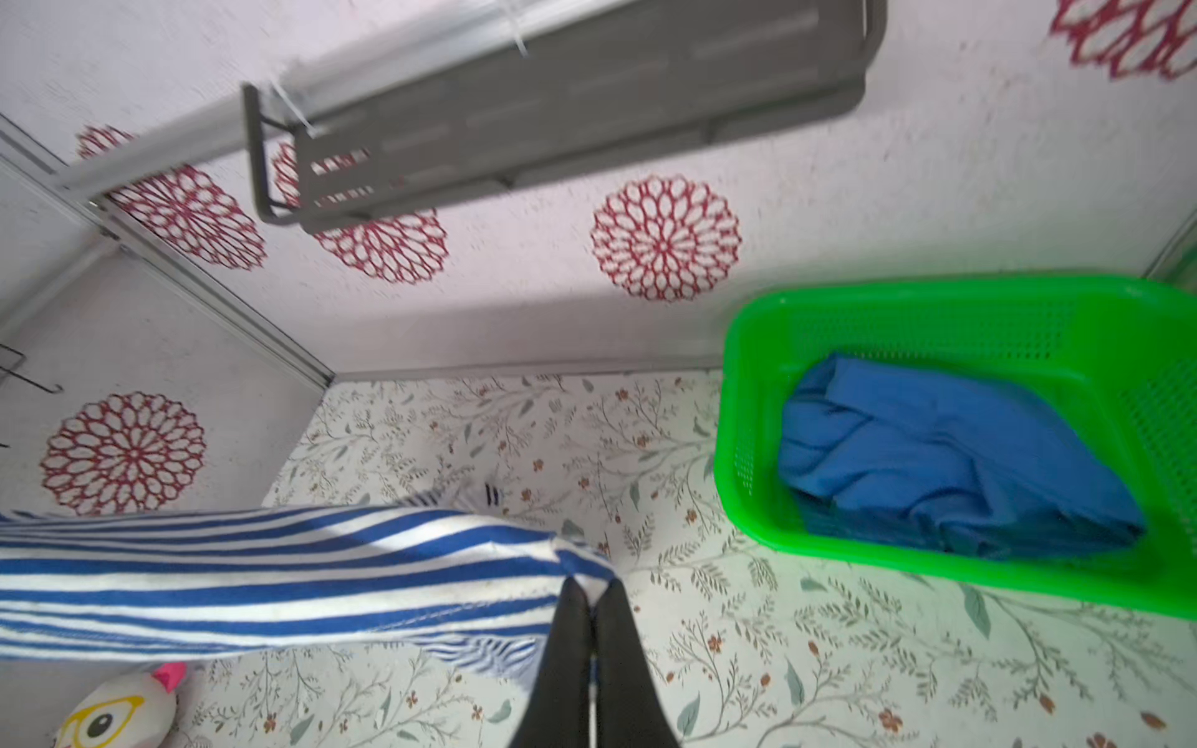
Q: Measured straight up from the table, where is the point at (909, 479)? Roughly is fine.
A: 5 cm
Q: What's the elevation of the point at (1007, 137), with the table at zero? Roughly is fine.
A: 22 cm
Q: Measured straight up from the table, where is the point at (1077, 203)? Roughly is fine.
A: 14 cm
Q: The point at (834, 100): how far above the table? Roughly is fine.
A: 33 cm
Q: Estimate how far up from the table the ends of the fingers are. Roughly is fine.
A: 38 cm
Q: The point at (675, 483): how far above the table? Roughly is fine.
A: 0 cm
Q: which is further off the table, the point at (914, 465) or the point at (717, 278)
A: the point at (717, 278)
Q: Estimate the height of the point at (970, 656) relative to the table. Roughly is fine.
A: 0 cm
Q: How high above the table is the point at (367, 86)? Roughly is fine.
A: 40 cm
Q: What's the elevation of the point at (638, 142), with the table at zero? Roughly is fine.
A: 33 cm
